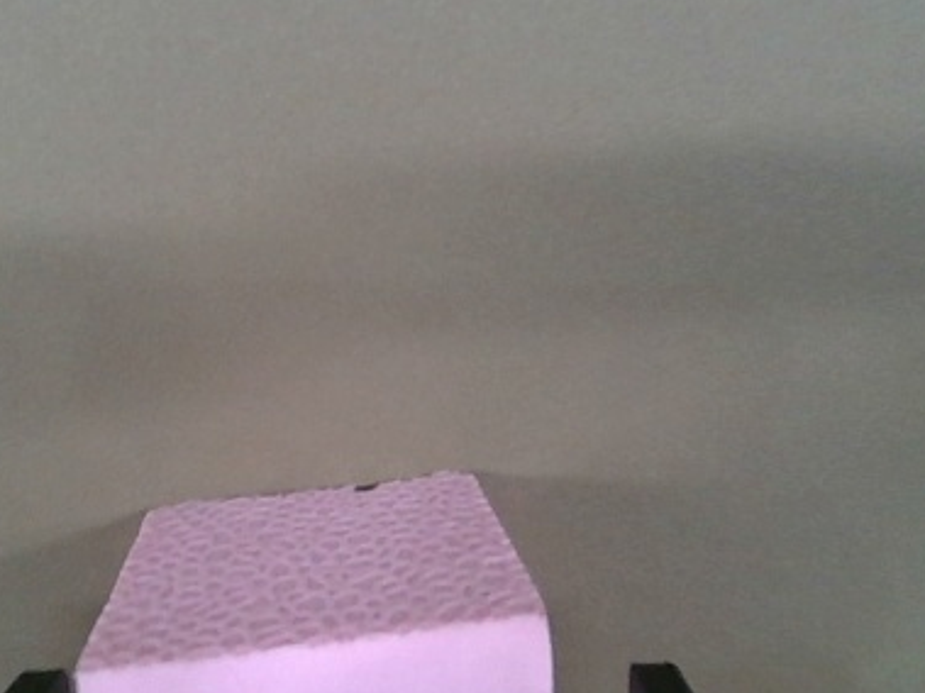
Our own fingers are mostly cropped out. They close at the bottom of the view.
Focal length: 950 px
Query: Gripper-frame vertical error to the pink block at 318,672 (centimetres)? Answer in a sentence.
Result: The TCP, moving up or down in the tool frame to center on the pink block at 318,672, needs to go 2.1 cm up.
